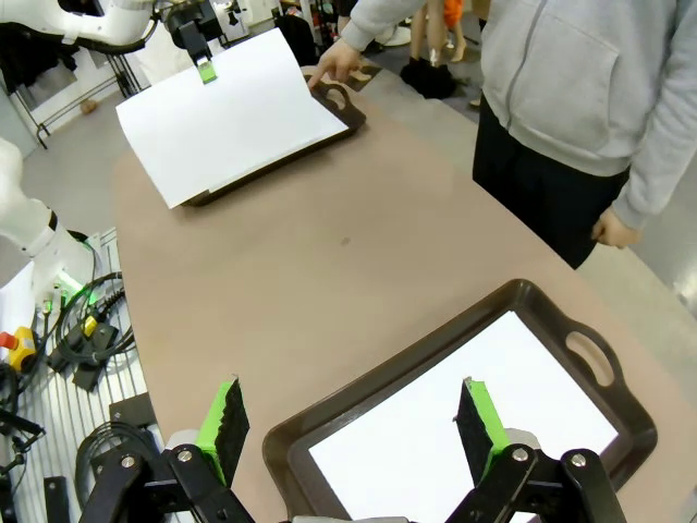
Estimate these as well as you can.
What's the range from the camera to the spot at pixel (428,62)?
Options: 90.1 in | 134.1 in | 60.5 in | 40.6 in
90.1 in
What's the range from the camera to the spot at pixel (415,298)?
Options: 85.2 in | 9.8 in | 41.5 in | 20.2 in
20.2 in
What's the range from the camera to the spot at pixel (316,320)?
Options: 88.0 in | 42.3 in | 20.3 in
20.3 in
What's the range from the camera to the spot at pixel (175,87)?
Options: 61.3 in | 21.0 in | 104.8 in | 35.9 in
21.0 in
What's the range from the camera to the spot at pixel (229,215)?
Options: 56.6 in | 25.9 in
25.9 in
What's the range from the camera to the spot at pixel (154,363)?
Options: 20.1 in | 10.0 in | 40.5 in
20.1 in
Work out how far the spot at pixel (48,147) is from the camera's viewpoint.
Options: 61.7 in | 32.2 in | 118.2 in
118.2 in
